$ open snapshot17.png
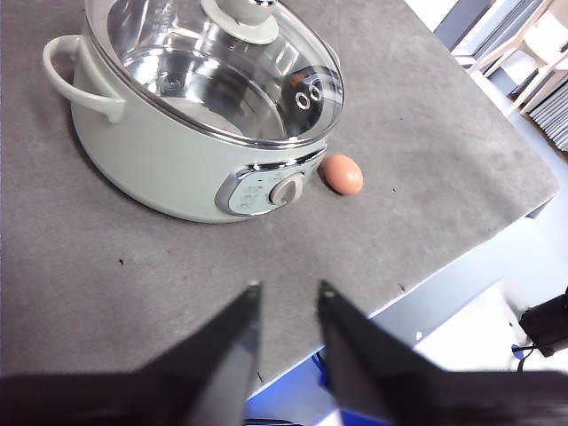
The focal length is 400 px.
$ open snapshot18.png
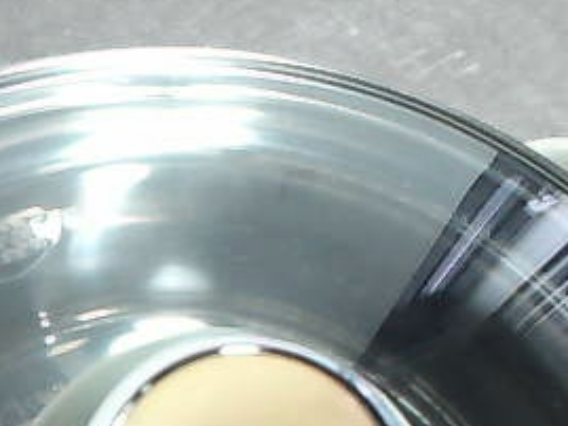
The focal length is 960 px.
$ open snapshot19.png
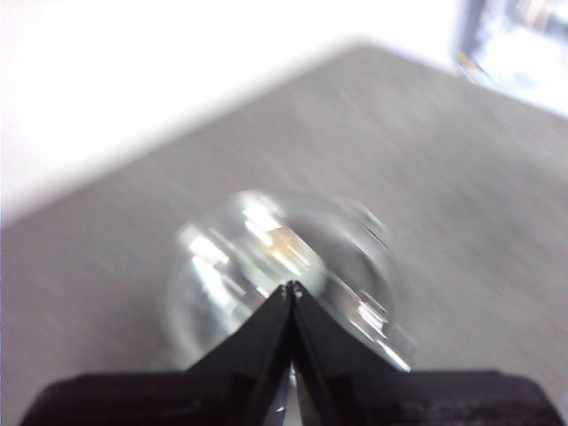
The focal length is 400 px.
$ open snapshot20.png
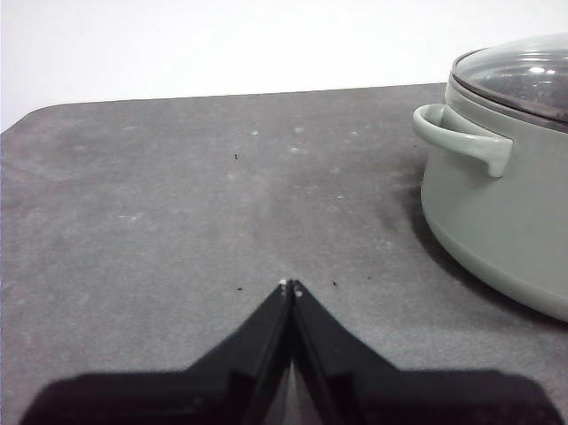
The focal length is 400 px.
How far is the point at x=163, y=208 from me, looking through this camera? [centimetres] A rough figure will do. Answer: Depth: 41 centimeters.
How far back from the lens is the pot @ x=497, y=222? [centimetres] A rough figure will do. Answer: Around 26 centimeters.
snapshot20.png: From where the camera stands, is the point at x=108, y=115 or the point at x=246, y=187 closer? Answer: The point at x=246, y=187 is nearer the lens.
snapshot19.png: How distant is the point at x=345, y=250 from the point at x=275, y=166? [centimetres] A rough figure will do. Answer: Looks like 27 centimeters.
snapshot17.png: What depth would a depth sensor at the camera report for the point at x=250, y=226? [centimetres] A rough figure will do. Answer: Looks like 44 centimeters.
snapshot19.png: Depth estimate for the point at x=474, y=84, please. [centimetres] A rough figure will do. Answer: The depth is 88 centimeters.
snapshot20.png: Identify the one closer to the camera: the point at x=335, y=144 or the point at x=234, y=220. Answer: The point at x=234, y=220 is nearer.
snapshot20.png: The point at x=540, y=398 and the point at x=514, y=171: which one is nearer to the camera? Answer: The point at x=540, y=398 is nearer.
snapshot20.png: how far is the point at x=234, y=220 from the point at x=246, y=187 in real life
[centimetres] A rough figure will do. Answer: It comes to 7 centimeters.
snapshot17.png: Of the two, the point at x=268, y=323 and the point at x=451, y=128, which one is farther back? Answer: Probably the point at x=451, y=128.
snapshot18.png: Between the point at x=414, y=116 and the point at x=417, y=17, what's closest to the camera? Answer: The point at x=414, y=116 is nearer the lens.
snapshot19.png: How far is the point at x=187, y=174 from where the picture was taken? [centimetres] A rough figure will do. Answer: Around 68 centimeters.
